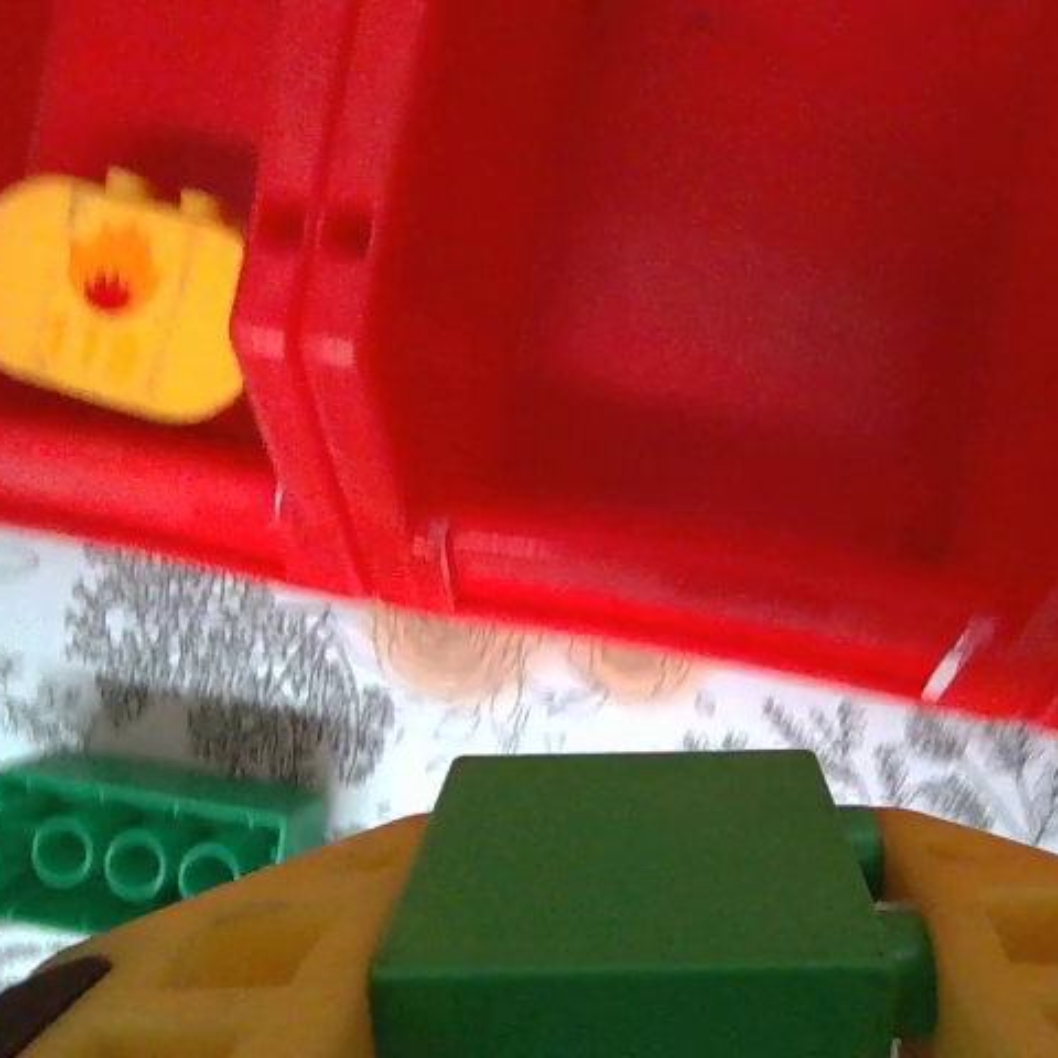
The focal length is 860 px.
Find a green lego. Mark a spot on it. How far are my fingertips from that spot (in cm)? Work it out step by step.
Where the fingertips would meet: at (656, 856), depth ≈ 9.3 cm
Green lego: at (671, 904), depth ≈ 7.0 cm
Ahead = object depth - fingertip depth = 7.0 - 9.3 = -2.3 cm
Right of the fingertips ≈ 0.1 cm
Down from the fingertips ≈ -0.5 cm
Straight-line distance = sqrt(ahead^2 + right^2 + down^2) = sqrt((-2.3)^2 + 0.1^2 + (-0.5)^2) = 2.4 cm
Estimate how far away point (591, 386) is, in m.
0.19
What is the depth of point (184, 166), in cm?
19.4
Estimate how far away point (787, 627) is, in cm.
15.0
